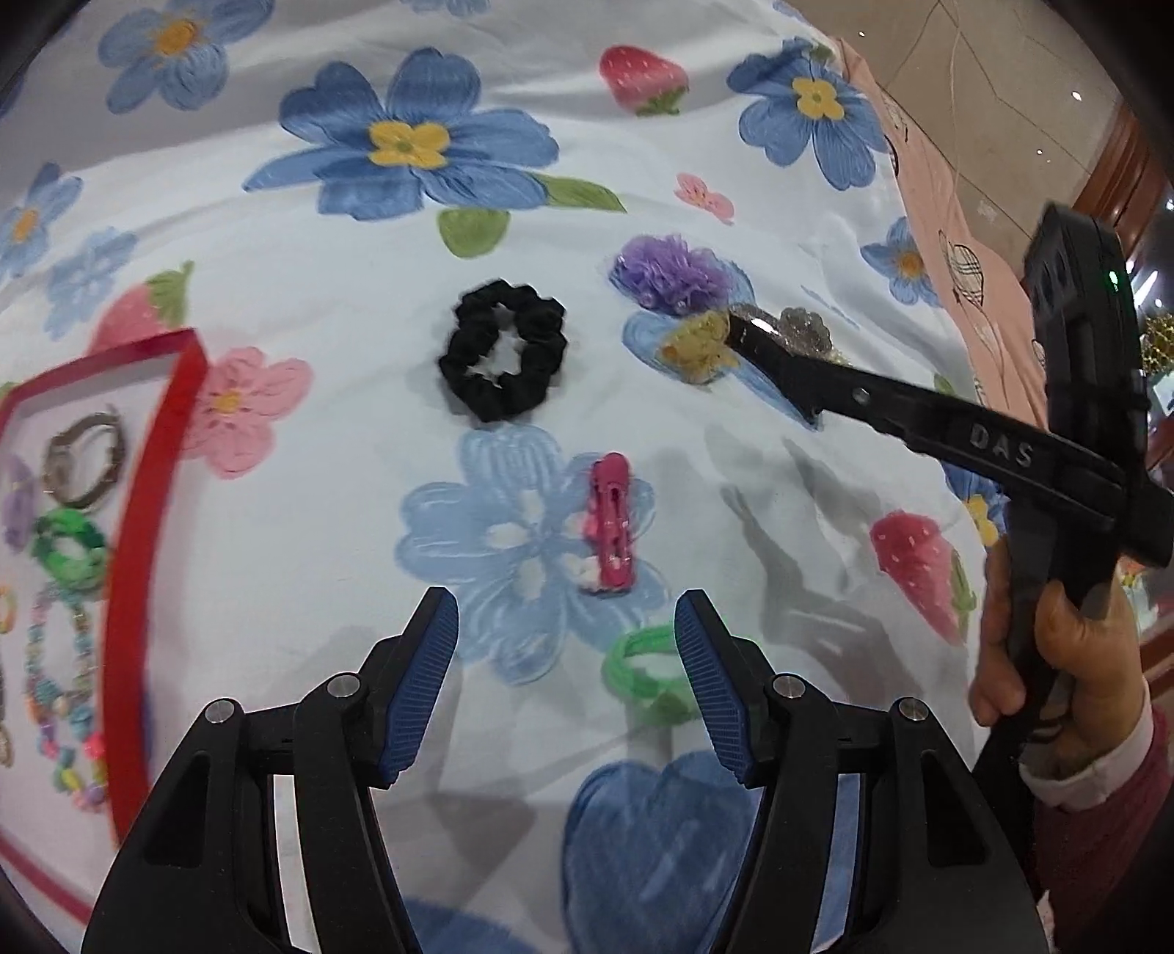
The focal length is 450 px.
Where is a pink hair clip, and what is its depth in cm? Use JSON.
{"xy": [605, 525], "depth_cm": 18.7}
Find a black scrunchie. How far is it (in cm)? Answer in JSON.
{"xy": [511, 395], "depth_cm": 19.9}
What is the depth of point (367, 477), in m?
0.176
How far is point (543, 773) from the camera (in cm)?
13.1
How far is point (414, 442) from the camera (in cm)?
18.8
